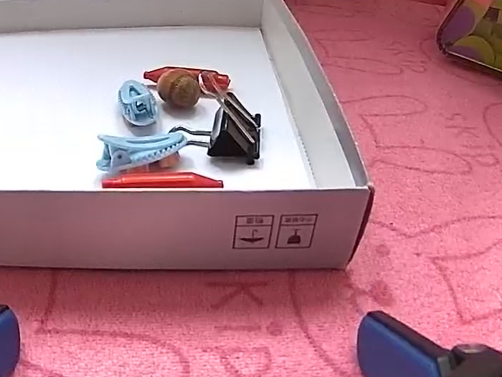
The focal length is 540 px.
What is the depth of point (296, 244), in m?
0.173
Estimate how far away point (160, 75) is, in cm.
27.8
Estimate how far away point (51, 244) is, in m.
0.170
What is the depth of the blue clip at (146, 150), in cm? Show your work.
Physical size ≈ 3.2 cm
Edges: (103, 153), (179, 149)
Size in the image = √((179 − 103)² + (153 − 149)²) = 76 px
Depth = focal length × physical size ÷ size in the image = 540 × 3.2 ÷ 76 = 22.7 cm
